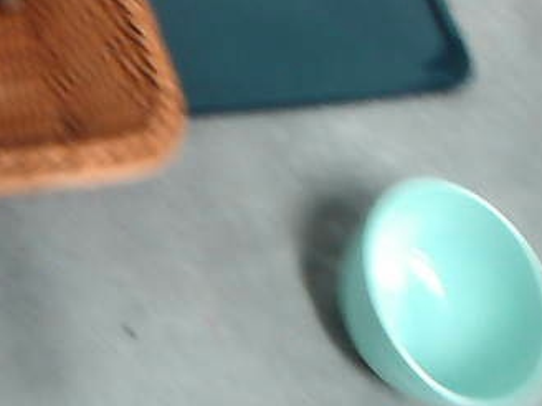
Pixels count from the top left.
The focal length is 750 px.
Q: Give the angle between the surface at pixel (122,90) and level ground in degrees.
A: 67 degrees
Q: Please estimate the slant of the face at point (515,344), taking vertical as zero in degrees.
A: 22 degrees
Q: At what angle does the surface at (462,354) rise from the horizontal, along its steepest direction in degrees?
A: 47 degrees
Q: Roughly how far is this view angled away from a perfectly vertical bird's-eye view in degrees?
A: 41 degrees
